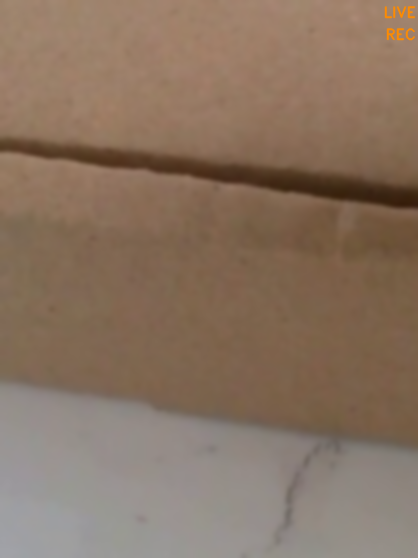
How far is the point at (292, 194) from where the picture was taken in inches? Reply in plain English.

About 3.5 inches from the camera.

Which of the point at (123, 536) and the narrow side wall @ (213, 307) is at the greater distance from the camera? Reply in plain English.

The point at (123, 536) is more distant.

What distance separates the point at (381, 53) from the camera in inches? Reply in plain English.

Depth: 3.9 inches.

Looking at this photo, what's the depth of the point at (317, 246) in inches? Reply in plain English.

3.4 inches from the camera.

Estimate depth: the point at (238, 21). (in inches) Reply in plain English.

Estimated at 4.1 inches.

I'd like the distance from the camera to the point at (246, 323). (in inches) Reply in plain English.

The point at (246, 323) sits about 4.0 inches away.

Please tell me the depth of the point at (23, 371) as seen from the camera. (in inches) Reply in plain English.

Maybe 5.1 inches.

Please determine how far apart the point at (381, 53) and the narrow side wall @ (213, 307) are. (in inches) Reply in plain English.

I'd say 1.5 inches.

